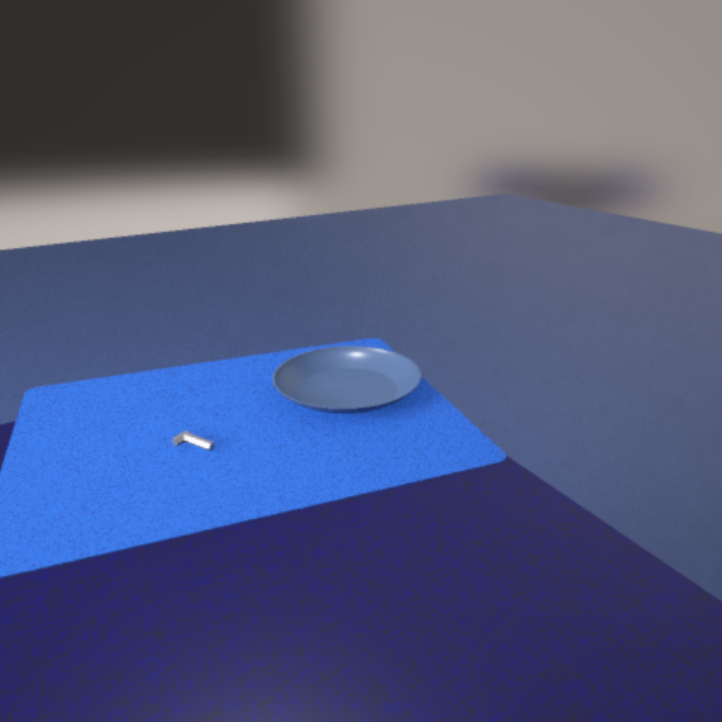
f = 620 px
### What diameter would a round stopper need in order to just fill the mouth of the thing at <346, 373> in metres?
0.17 metres

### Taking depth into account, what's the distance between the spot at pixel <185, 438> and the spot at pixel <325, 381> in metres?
0.19 metres

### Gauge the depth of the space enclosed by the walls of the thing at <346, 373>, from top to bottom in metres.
0.02 metres

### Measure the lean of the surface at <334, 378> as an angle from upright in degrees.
90°

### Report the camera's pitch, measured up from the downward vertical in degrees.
66°

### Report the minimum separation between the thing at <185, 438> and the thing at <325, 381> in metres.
0.10 metres

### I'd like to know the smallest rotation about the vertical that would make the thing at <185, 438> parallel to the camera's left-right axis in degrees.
32°

